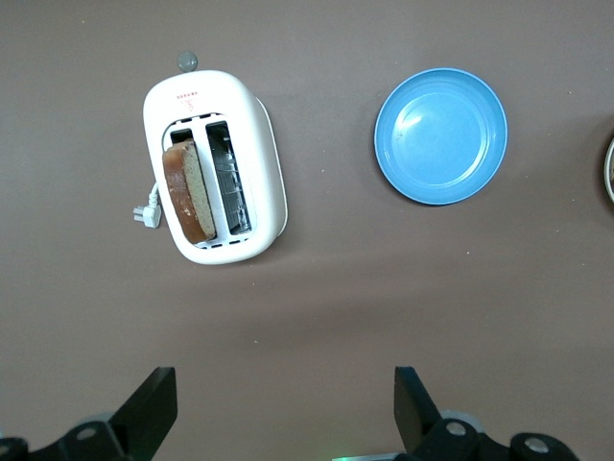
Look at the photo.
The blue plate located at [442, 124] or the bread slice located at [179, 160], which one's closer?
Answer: the bread slice
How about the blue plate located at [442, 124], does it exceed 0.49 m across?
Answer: no
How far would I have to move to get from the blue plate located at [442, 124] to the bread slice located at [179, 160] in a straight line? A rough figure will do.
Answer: about 40 cm
